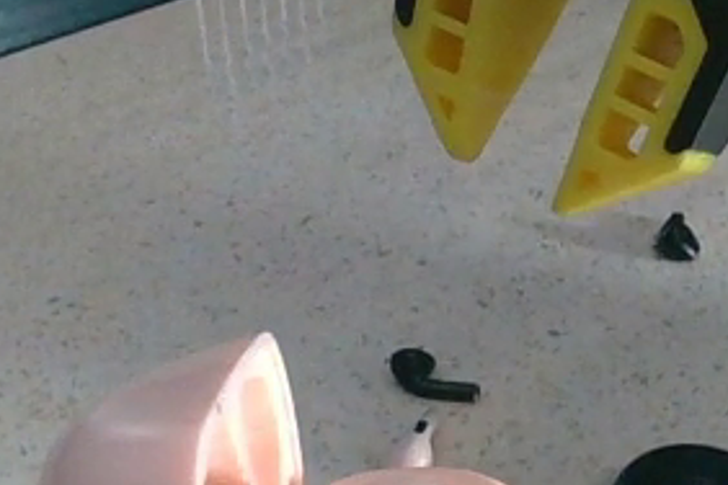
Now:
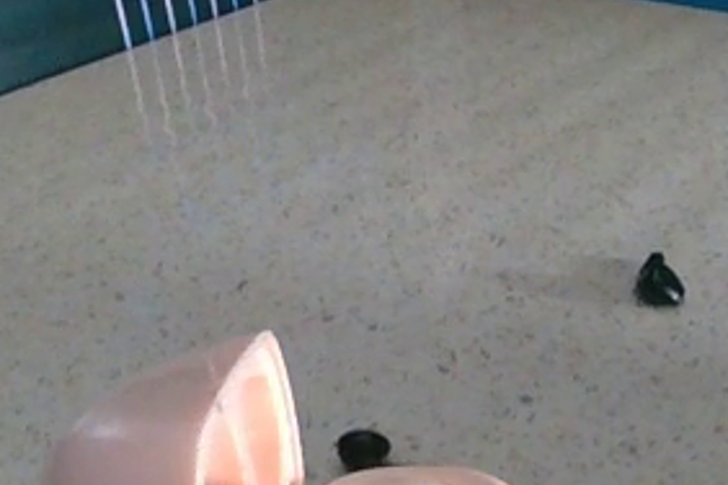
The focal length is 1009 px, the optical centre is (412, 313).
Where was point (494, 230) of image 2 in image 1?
[533, 184]
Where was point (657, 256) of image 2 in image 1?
[677, 216]
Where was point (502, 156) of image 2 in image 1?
[543, 116]
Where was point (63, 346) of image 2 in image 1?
[149, 264]
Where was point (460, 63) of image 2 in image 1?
hidden
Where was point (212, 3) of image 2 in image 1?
out of view
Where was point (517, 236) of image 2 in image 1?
[554, 190]
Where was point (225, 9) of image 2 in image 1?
out of view
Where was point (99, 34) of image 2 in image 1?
out of view
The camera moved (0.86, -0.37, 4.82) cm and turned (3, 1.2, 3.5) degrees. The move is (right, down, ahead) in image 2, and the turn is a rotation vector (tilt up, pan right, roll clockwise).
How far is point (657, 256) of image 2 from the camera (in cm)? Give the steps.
Match in image 1: (677, 216)
Lens distortion: small
Corrected for the turn = (677, 216) rotated by (-3, -1.2, -3.5) degrees = (649, 254)
Shift in x = 649 - 657 = -8 px, too small to triangulate
Depth ≈ 36.5 cm
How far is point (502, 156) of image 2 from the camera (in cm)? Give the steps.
Match in image 1: (543, 116)
Lens distortion: small
Corrected for the turn = (543, 116) rotated by (-3, -1.2, -3.5) degrees = (510, 164)
Shift in x = 510 - 502 = 8 px, too small to triangulate
Depth ≈ 46.8 cm
